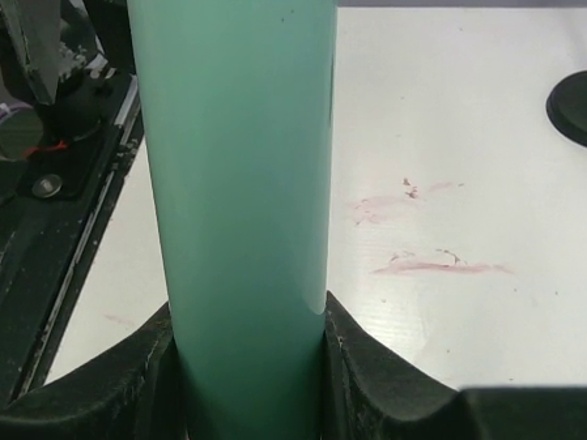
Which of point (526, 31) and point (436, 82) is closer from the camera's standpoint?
point (436, 82)

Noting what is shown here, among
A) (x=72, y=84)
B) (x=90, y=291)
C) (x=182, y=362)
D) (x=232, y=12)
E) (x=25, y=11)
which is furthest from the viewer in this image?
(x=72, y=84)

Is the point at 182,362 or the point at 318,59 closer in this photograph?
the point at 318,59

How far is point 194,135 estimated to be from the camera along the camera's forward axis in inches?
3.24

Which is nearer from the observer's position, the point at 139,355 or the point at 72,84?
the point at 139,355

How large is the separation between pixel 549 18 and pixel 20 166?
636mm

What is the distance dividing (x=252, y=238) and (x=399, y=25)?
2.043 ft

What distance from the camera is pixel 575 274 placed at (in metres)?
0.423

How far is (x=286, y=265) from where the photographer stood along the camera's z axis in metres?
0.094

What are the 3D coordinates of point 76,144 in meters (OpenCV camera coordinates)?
(-0.233, -0.081, 0.544)

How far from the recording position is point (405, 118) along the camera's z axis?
546 millimetres

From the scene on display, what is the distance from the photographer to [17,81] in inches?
18.38

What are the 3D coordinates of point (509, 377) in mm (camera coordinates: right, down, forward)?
(158, 116, 375)

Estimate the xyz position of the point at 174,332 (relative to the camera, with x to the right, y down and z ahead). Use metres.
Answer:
(-0.025, 0.023, 0.105)

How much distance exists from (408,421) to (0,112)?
0.665 metres

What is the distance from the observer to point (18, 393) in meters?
0.393

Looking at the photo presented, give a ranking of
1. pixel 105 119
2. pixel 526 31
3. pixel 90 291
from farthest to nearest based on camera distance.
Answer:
1. pixel 526 31
2. pixel 105 119
3. pixel 90 291

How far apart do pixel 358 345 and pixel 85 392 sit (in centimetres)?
5.0

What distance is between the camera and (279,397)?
0.344 feet

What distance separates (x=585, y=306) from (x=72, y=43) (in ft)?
1.630

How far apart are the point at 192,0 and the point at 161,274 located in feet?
1.298

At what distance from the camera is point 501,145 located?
1.686 ft

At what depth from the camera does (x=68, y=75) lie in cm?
48.6
